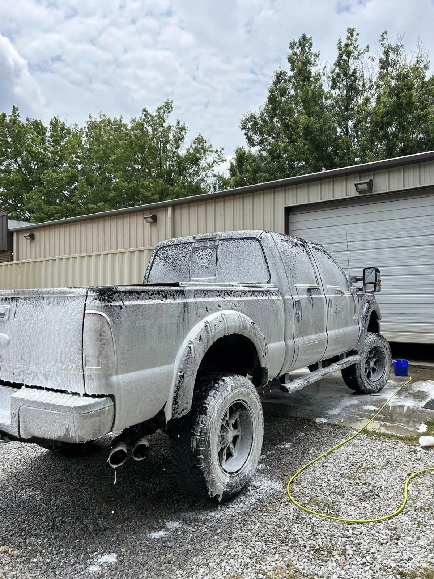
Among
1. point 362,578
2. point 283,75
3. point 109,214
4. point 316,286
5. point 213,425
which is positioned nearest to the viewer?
point 362,578

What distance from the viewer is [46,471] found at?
3344mm

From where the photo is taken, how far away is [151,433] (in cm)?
254

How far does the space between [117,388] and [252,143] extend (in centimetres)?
2471

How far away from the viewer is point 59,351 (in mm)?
2156

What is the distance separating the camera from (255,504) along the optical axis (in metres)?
2.75

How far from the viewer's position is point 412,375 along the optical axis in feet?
23.7

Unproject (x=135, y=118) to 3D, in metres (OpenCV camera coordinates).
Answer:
(-5.60, -11.73, 27.73)

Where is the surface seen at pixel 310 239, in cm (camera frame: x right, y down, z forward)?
(213, -114, 923)

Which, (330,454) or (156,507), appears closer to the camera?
(156,507)

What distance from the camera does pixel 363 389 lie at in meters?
5.64

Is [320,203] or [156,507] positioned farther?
[320,203]

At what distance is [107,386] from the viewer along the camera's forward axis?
203cm

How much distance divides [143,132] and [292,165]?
11.1 meters

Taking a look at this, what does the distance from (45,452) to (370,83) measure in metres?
25.5

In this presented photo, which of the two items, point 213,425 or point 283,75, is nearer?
point 213,425

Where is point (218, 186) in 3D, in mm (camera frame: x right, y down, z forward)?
(85, -6857, 27031)

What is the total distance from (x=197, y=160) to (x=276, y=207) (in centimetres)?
1888

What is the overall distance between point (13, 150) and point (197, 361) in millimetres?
32839

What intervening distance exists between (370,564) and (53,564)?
5.53 feet

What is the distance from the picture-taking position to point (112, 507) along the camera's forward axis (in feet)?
8.96

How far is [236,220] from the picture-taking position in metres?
9.70

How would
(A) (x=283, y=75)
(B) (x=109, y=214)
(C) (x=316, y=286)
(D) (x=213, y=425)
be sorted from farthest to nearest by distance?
(A) (x=283, y=75) → (B) (x=109, y=214) → (C) (x=316, y=286) → (D) (x=213, y=425)
